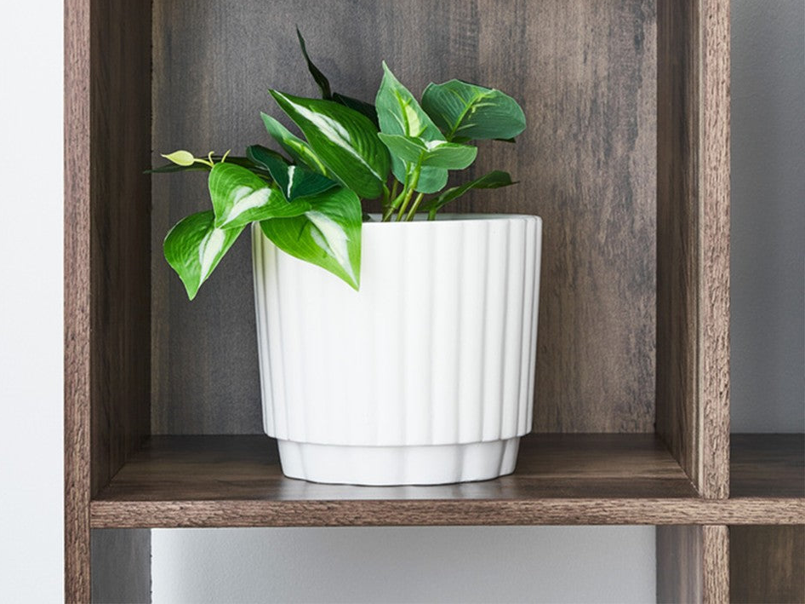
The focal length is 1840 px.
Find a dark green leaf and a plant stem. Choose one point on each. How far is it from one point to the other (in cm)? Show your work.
Dark green leaf: at (341, 142), depth ~ 102.7 cm
Plant stem: at (409, 190), depth ~ 103.3 cm
Difference in the image plane ~ 4.7 cm
Depth difference = 103.3 - 102.7 = 0.6 cm
Total distance = sqrt(difference in the image plane**2 + depth difference**2) = sqrt(4.7**2 + 0.6**2) = 4.7 cm
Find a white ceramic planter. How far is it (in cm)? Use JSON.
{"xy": [402, 353], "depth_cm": 101.5}
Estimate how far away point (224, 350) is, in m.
1.211
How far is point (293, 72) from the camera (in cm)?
121.4
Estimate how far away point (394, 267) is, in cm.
100.9
